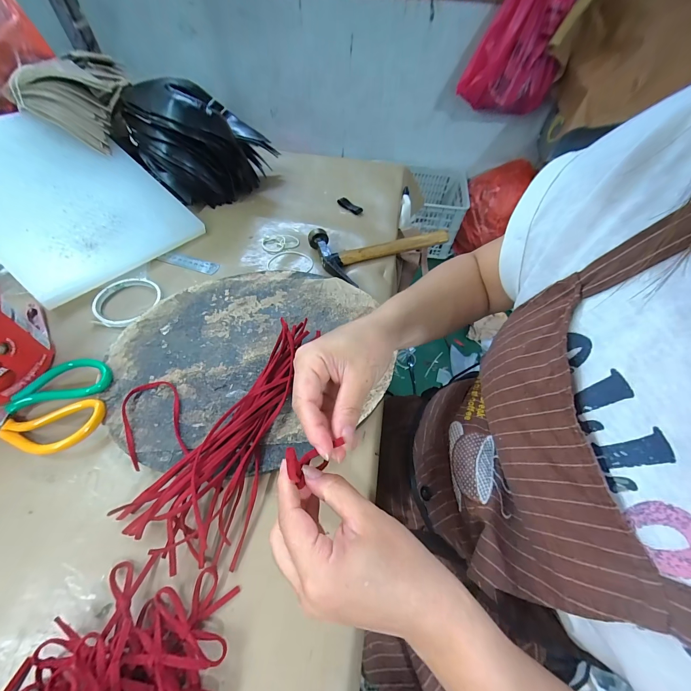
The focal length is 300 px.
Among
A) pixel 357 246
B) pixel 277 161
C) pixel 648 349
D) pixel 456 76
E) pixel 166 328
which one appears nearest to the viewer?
pixel 648 349

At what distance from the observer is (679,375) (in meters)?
0.160

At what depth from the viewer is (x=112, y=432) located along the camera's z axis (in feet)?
1.041

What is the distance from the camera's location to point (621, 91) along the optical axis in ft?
2.637

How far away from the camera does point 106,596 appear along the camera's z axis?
0.255 m

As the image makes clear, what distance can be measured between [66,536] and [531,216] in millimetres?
515

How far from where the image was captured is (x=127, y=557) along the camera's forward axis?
271mm

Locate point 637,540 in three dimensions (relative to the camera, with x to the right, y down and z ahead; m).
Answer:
(0.152, 0.101, 0.155)

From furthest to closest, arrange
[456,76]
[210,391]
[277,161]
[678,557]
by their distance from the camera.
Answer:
[456,76]
[277,161]
[210,391]
[678,557]

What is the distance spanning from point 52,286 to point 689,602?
25.38 inches

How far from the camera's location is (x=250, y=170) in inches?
22.81

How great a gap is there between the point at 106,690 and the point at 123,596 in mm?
53

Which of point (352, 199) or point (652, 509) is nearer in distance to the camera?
point (652, 509)

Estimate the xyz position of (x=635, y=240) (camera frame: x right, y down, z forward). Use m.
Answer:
(0.180, -0.065, 0.186)

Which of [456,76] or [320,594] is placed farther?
[456,76]

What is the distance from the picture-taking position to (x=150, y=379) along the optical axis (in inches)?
13.77

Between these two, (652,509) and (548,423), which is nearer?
(652,509)

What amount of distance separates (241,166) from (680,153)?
571mm

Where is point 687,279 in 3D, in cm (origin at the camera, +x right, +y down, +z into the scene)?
(18.6, -3.6, 16.3)

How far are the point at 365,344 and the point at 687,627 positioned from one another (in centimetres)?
21.3

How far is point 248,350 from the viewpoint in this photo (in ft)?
1.249

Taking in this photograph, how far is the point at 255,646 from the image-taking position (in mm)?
242

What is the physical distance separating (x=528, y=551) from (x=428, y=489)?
0.106m
